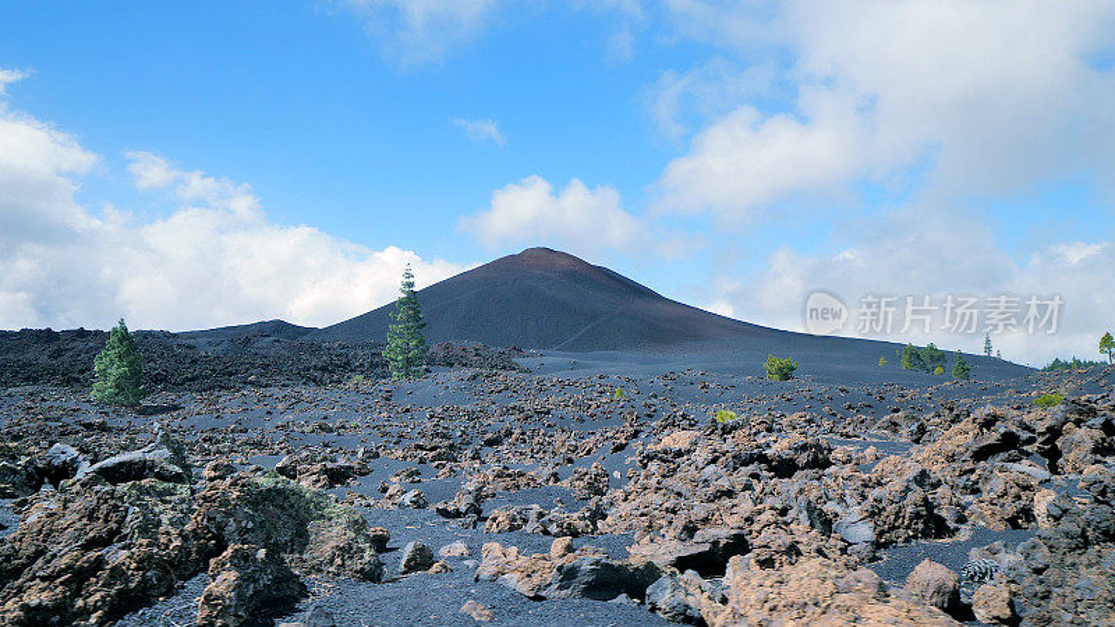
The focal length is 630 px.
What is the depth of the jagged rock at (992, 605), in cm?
418.8
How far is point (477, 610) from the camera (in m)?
4.07
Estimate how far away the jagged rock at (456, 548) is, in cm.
588.7
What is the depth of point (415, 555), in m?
5.26
